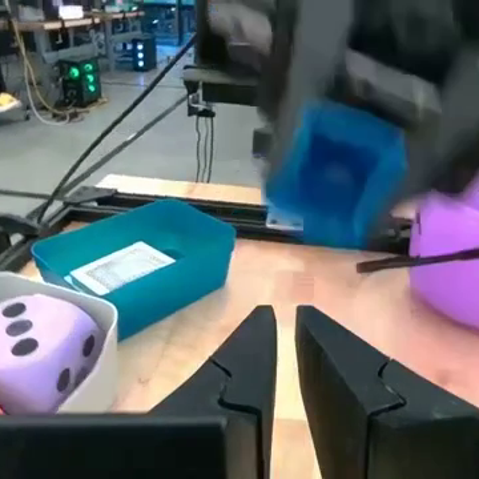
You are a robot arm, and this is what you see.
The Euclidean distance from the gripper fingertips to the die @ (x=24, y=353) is 242 millimeters.
